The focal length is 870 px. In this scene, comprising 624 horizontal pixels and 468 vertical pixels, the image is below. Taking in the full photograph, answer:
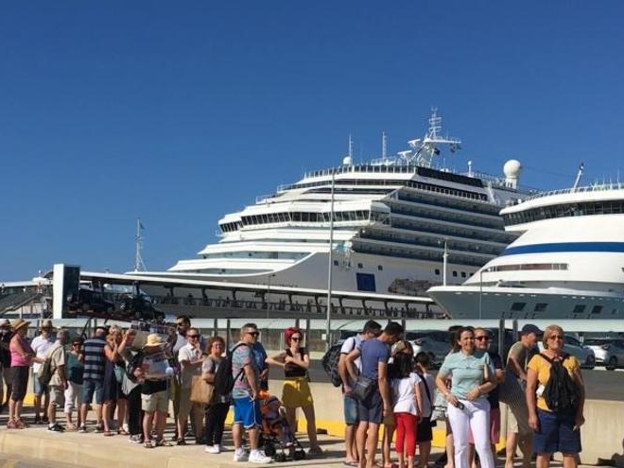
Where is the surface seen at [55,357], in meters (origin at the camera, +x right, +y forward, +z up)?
(-3.76, 12.77, -1.82)

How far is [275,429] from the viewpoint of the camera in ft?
32.3

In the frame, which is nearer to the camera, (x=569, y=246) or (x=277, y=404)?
(x=277, y=404)

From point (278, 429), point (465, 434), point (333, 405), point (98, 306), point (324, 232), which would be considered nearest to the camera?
point (465, 434)

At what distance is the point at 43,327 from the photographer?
13.1 meters

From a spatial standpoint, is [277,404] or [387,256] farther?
[387,256]

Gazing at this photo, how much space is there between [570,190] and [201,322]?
131 ft

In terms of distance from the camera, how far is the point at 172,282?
215 ft

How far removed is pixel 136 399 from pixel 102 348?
1065 mm

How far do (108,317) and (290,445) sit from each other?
3597cm

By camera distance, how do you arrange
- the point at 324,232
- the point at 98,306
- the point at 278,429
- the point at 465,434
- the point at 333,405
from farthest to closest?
the point at 324,232
the point at 98,306
the point at 333,405
the point at 278,429
the point at 465,434

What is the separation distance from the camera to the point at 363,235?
248 ft

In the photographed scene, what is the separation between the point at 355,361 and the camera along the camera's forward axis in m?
8.87

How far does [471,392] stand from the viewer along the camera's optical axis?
25.3 ft

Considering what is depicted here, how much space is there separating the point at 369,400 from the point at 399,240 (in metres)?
70.0

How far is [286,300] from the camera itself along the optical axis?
6880cm

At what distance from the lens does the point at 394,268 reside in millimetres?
77658

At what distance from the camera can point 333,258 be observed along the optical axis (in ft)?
239

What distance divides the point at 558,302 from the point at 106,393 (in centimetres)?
4000

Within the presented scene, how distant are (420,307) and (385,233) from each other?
23.8ft

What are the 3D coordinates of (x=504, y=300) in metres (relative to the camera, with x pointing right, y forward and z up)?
(10.81, 49.08, -3.72)

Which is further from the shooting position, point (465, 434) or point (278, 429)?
point (278, 429)

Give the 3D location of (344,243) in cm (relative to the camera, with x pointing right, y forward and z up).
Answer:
(273, 7314, -79)
